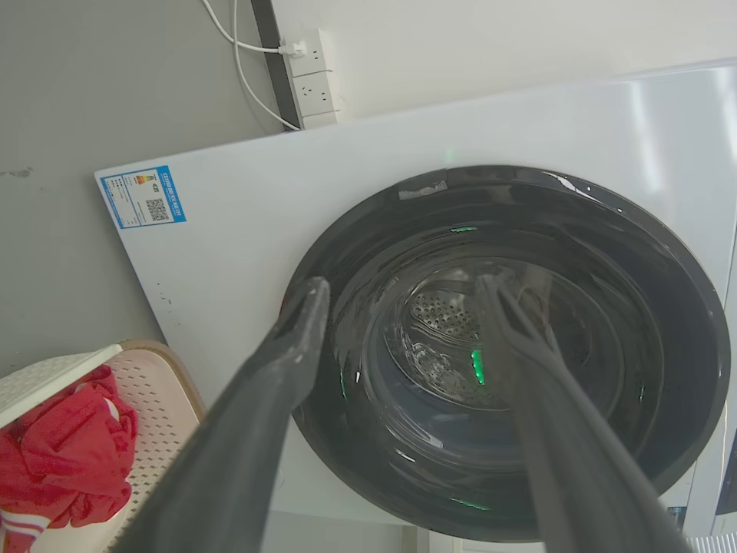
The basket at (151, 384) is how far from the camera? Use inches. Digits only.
18.2
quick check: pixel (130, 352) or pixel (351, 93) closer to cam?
pixel (130, 352)
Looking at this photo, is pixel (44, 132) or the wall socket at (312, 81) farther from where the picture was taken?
wall socket at (312, 81)
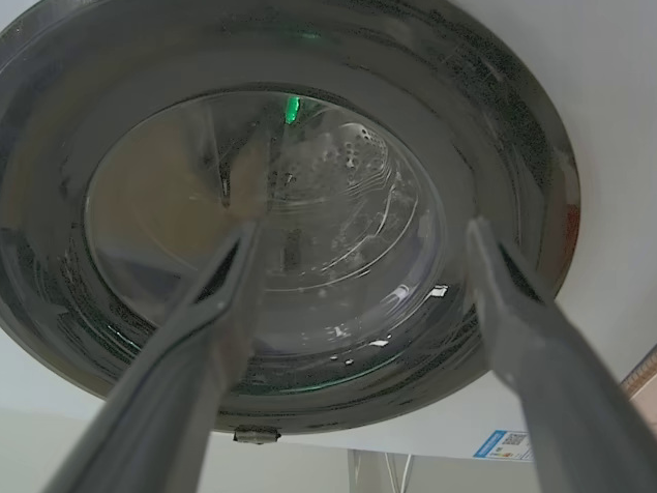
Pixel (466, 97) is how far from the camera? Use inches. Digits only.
13.0
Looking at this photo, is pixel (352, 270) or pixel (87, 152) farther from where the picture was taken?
pixel (352, 270)
